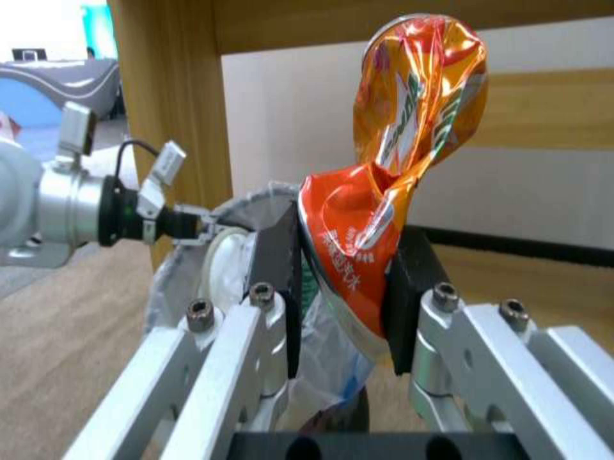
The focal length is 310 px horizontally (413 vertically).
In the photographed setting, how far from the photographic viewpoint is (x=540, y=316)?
0.721 m

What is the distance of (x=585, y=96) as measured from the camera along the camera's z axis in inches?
18.88

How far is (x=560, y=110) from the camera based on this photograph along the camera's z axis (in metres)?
0.496

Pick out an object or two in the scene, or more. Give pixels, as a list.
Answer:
- can (384, 191)
- bin (191, 268)

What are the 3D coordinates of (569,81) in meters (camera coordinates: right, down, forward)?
(0.410, -0.174, 0.482)

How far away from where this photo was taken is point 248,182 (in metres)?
1.552

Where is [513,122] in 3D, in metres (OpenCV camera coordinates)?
(0.353, -0.137, 0.527)

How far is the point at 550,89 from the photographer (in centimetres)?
49.5

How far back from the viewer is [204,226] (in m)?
0.413

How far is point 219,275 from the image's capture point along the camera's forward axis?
1.259ft

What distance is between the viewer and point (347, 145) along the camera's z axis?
130.5 centimetres
